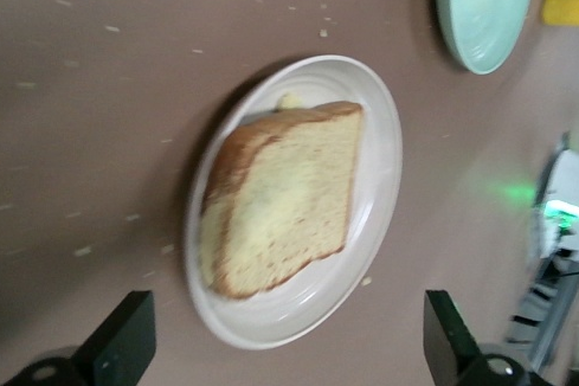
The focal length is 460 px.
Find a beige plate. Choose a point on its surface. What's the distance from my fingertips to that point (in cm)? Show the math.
Where the fingertips would meet: at (291, 300), depth ≈ 16.4 cm
Beige plate: at (381, 146), depth ≈ 38.4 cm
Forward = object depth - fingertip depth = 38.4 - 16.4 = 22.0 cm
Right of the fingertips ≈ 6.2 cm
Down from the fingertips ≈ -4.6 cm
Total distance = sqrt(forward^2 + right^2 + down^2) = sqrt(22.0^2 + 6.2^2 + (-4.6)^2) = 23.3 cm
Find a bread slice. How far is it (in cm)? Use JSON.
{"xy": [280, 200], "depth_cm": 27.9}
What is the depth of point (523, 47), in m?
0.629
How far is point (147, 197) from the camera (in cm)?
24.8
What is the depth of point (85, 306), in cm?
23.3
